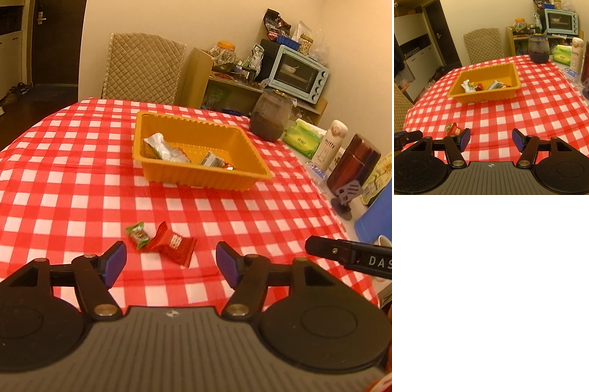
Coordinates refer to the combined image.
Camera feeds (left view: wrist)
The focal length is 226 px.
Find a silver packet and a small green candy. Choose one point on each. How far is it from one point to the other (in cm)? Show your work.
Silver packet: pixel (164, 148), depth ≈ 44.4 cm
Small green candy: pixel (137, 234), depth ≈ 32.1 cm
Offset across the image ≈ 15.1 cm
Depth offset = 44.4 - 32.1 = 12.3 cm
Distance = √(offset across the image² + depth offset²) = √(15.1² + 12.3²) = 19.5 cm
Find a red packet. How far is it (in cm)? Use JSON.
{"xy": [175, 243], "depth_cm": 30.9}
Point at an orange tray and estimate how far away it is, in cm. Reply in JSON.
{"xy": [238, 180], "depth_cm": 43.0}
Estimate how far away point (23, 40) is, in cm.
195.0
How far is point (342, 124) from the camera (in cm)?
53.1
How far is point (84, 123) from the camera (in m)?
0.55
